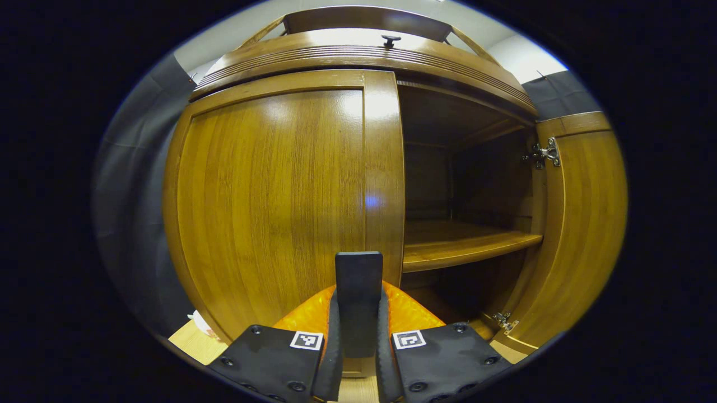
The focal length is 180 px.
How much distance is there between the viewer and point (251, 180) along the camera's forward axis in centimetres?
13.8

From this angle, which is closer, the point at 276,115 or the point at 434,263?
the point at 276,115

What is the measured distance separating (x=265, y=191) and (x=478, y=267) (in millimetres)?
486

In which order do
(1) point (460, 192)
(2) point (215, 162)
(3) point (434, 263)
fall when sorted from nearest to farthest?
(2) point (215, 162), (3) point (434, 263), (1) point (460, 192)

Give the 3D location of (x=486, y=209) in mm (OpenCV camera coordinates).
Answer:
(310, 12, 348)

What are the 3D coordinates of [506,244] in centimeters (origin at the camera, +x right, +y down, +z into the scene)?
(20.7, 6.3, 17.7)

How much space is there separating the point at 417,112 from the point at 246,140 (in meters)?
0.246

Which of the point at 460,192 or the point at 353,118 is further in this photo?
the point at 460,192

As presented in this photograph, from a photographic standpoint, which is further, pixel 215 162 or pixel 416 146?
pixel 416 146

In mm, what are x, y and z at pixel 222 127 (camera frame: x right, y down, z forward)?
(-141, -92, 132)

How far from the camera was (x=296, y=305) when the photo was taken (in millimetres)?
145

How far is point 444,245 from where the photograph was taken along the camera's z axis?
220mm

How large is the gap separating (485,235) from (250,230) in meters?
0.336

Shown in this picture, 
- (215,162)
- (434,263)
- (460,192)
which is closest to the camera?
(215,162)

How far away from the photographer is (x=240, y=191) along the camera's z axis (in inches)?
5.40

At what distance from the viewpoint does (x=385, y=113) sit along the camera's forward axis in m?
0.139

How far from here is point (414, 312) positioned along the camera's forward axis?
0.283ft

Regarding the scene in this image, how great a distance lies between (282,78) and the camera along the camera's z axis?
0.434 ft

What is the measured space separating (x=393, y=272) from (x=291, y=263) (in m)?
0.089

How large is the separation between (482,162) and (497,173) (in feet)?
0.210

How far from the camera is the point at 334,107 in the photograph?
140 mm

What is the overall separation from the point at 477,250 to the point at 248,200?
0.258m

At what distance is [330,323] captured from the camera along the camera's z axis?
0.078 meters
